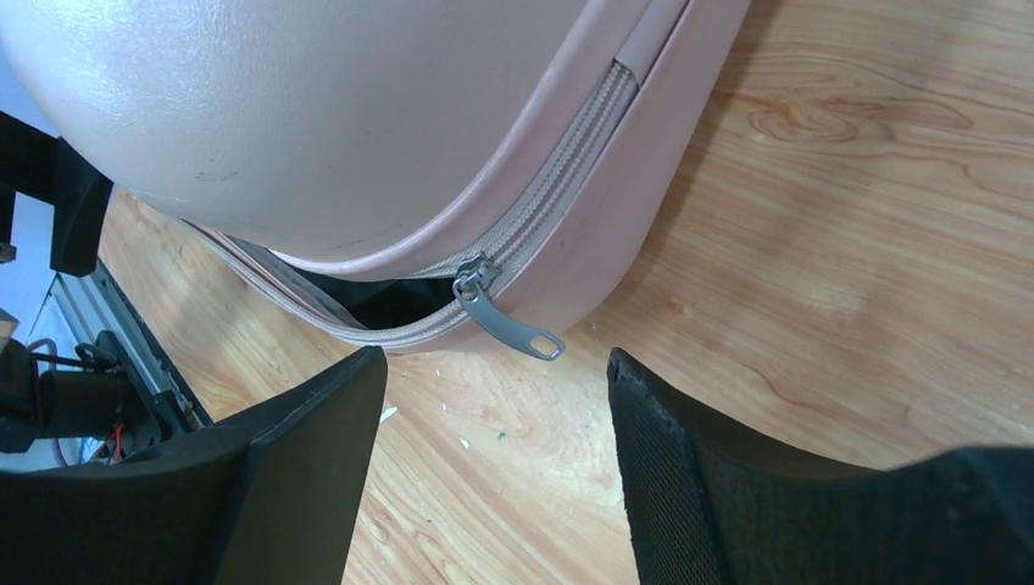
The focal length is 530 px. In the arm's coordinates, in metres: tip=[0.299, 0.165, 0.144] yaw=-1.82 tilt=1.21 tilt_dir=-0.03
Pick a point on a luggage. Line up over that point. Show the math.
Luggage: at (411, 152)
Where the gripper would land: (633, 392)
Error right in the picture ≈ -0.002 m
Error up in the picture ≈ 0.049 m
Picture right, in the arm's axes = (cos(yaw), sin(yaw)) = (cos(-1.82), sin(-1.82)) = (-0.247, -0.969)
Picture up, in the arm's axes = (-sin(yaw), cos(yaw)) = (0.969, -0.247)
Move = error right * picture right + error up * picture up = -0.002 * (-0.247, -0.969) + 0.049 * (0.969, -0.247) = (0.048, -0.010) m
Target = tip + move = (0.299, 0.165) + (0.048, -0.010) = (0.347, 0.155) m
Distance to move = sqrt(0.048^2 + (-0.010)^2) = 0.049 m
Lined up before moving (within 0.02 m)? 0.049 >= 0.02, so no
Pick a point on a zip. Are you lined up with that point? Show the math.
Zip: at (479, 273)
Where the gripper would land: (633, 392)
Error right in the picture ≈ -0.008 m
Error up in the picture ≈ 0.029 m
Picture right, in the arm's axes = (cos(yaw), sin(yaw)) = (cos(-1.82), sin(-1.82)) = (-0.247, -0.969)
Picture up, in the arm's axes = (-sin(yaw), cos(yaw)) = (0.969, -0.247)
Move = error right * picture right + error up * picture up = -0.008 * (-0.247, -0.969) + 0.029 * (0.969, -0.247) = (0.030, 0.001) m
Target = tip + move = (0.299, 0.165) + (0.030, 0.001) = (0.329, 0.166) m
Distance to move = sqrt(0.030^2 + 0.001^2) = 0.030 m
Lined up (within 0.02 m)? 0.030 >= 0.02, so no
